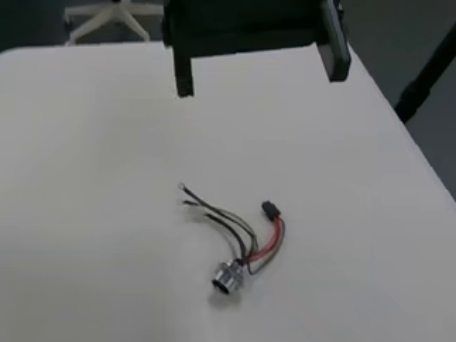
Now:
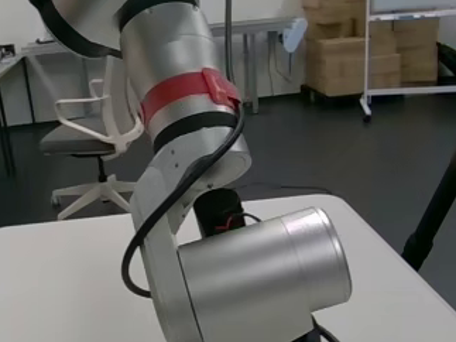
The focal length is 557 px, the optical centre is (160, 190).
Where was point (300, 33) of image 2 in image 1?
out of view
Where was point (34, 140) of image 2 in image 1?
out of view
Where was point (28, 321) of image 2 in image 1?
[40, 140]
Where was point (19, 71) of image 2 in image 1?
out of view
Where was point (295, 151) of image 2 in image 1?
out of view
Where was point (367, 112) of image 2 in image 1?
out of view
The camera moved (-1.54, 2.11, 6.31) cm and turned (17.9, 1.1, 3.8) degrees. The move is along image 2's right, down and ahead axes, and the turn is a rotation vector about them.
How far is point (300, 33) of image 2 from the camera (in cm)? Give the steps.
Same point in image 1: out of view, so can't triangulate
Estimated depth ≈ 476.9 cm
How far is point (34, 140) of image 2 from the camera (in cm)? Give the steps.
Same point in image 1: out of view, so can't triangulate
Estimated depth ≈ 455.2 cm
